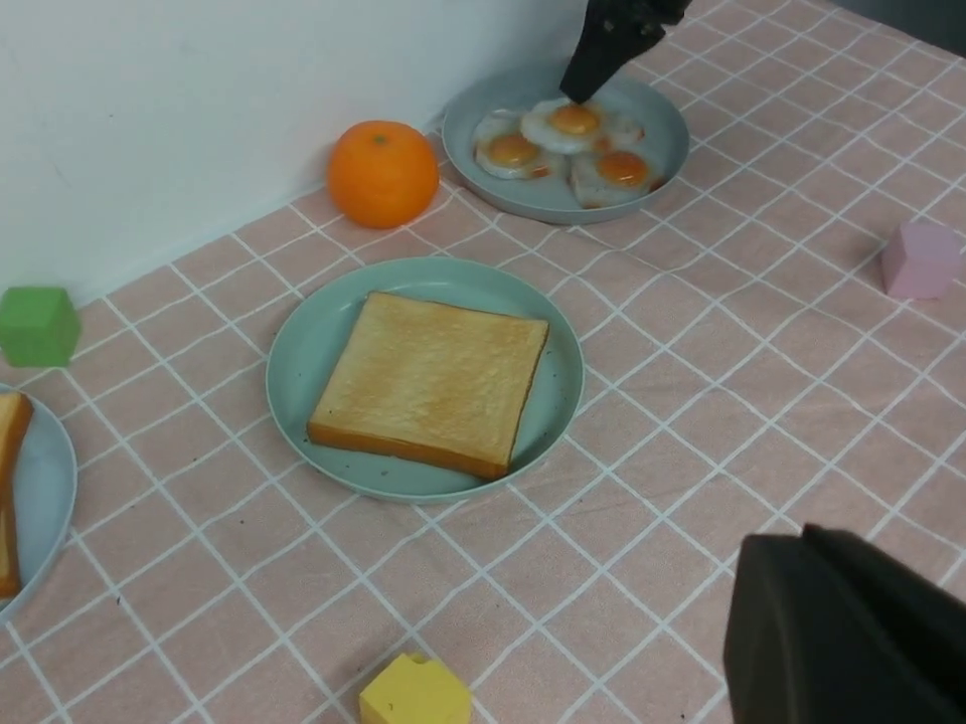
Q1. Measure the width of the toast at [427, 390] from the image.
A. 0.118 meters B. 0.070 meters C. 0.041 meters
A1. A.

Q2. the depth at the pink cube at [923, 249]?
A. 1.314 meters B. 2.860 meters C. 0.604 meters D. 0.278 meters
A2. C.

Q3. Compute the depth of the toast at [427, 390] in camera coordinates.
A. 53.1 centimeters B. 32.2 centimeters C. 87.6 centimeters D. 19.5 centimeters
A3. A.

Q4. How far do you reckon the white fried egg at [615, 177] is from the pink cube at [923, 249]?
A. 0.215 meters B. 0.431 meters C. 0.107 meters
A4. A.

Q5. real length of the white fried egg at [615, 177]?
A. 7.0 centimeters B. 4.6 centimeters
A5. A.

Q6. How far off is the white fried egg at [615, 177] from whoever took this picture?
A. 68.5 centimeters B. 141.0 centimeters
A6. A.

